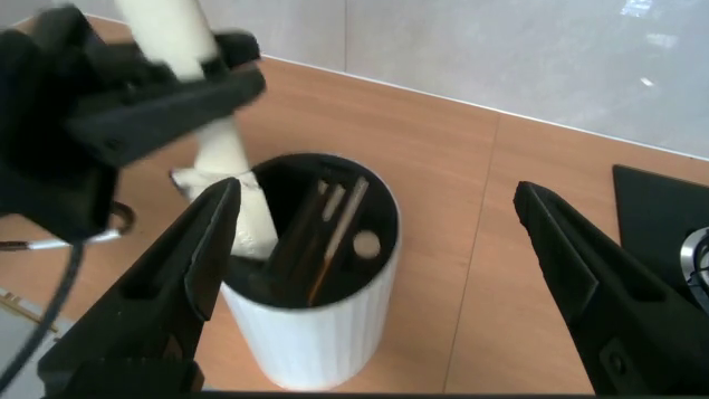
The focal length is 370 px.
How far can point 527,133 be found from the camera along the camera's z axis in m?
0.640

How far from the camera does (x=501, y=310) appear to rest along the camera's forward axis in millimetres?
455

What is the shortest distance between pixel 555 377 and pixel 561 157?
0.369 metres

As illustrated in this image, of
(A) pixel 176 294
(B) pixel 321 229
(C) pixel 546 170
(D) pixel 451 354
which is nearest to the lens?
(A) pixel 176 294

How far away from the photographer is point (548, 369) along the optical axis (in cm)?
41.0

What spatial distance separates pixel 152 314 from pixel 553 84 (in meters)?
0.725

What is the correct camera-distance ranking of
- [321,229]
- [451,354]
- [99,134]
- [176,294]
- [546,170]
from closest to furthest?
1. [176,294]
2. [99,134]
3. [321,229]
4. [451,354]
5. [546,170]

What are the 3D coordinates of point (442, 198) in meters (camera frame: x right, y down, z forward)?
(0.138, -0.002, 0.569)

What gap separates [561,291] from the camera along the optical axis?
0.096 m

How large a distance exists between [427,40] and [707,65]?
0.420 metres

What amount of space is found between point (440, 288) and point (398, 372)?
4.73 inches

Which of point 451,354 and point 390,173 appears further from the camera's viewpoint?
point 390,173

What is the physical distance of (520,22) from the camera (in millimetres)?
583

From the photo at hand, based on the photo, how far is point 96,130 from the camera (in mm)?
156

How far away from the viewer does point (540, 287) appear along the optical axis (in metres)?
0.475

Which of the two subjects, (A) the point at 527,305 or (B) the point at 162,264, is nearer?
(B) the point at 162,264

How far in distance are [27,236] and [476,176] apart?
678 mm

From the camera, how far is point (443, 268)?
49.0 cm

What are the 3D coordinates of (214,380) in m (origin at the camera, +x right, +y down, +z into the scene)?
(-0.152, 0.198, 0.395)

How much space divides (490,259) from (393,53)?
43.4 centimetres

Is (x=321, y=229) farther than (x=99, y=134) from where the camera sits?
Yes

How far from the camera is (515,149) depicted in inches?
24.67

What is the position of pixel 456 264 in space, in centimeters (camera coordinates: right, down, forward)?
(13.8, 8.8, 49.5)
